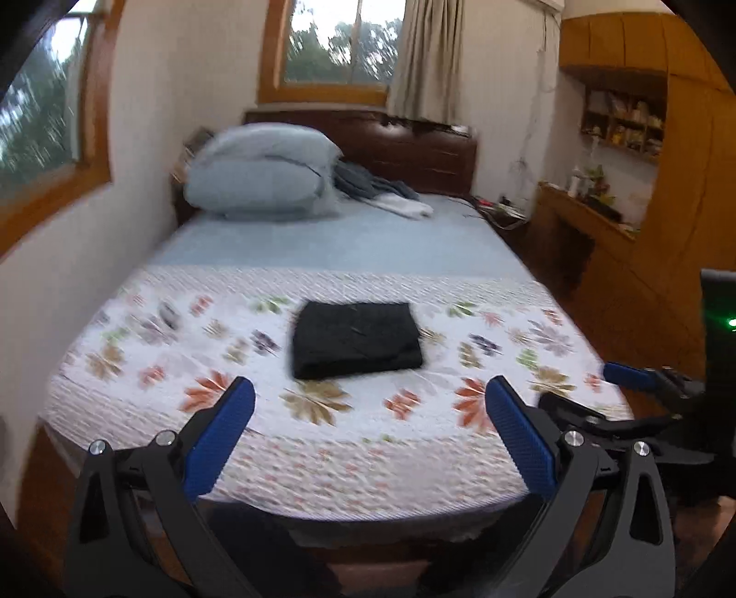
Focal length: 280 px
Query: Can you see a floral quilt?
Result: yes
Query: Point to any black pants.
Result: [356, 339]
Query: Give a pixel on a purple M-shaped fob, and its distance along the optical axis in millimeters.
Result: I can't answer that: there isn't a purple M-shaped fob in the photo.
